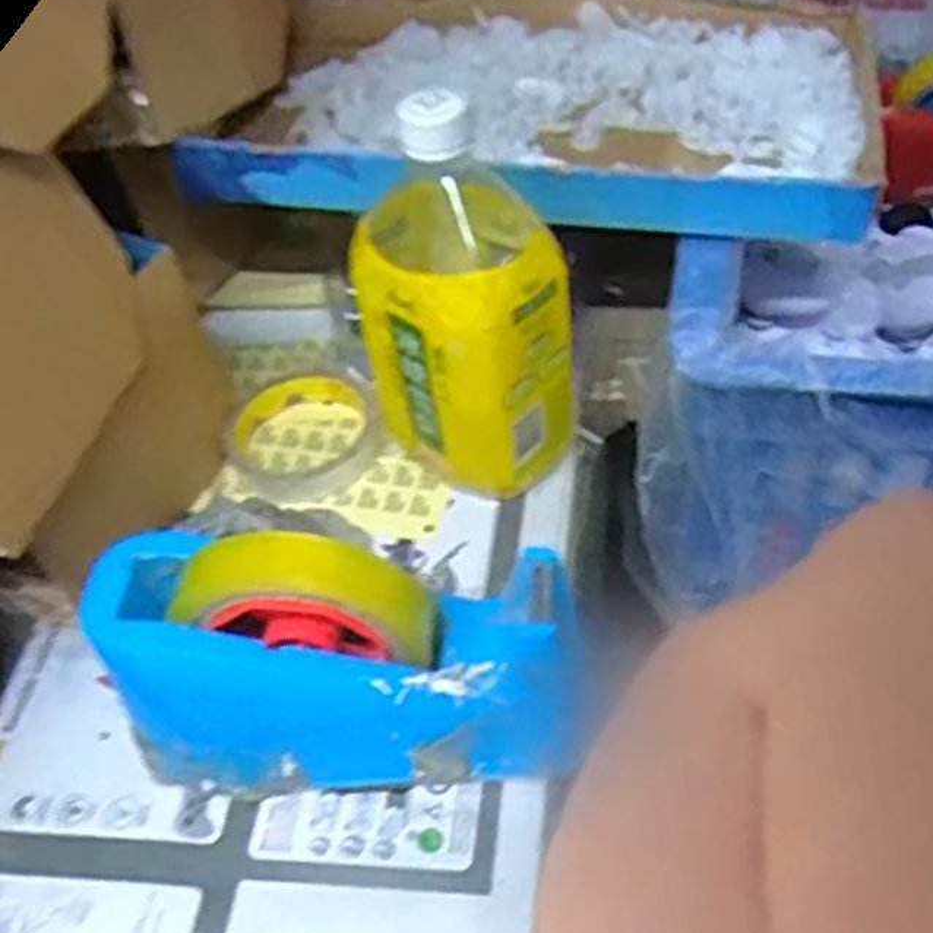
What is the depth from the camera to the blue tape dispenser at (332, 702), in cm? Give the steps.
Edges: (83, 635), (585, 654)
Real span across the view ~ 21.1 cm
Apparent span = sqrt((585 - 83)**2 + (654 - 635)**2) = 502 px
Focal length ~ 970 px
Depth = focal length * real span / apparent span = 970 * 21.1 / 502 = 40.8 cm
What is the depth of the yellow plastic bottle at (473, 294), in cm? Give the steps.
Edges: (420, 91), (507, 500)
Real span across the view ~ 20.7 cm
Apparent span = sqrt((507 - 420)**2 + (500 - 91)**2) = 418 px
Depth = focal length * real span / apparent span = 970 * 20.7 / 418 = 48.0 cm
